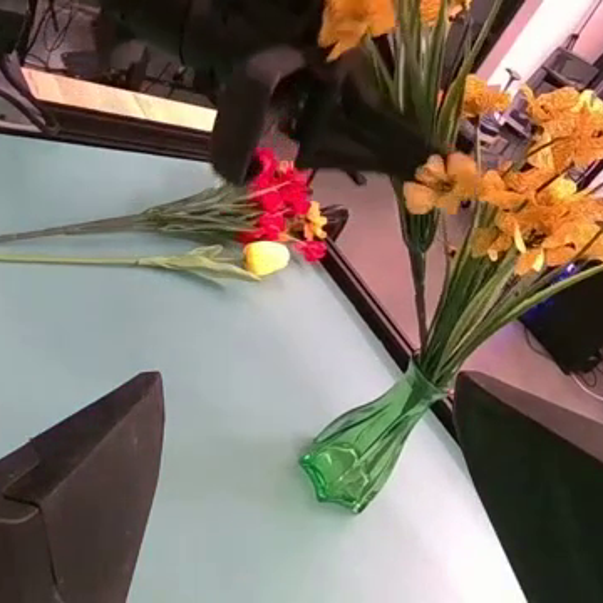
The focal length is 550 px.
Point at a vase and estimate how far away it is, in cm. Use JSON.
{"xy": [350, 454], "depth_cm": 36.5}
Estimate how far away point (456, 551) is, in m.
0.41
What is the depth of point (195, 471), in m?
0.36
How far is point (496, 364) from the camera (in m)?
2.50
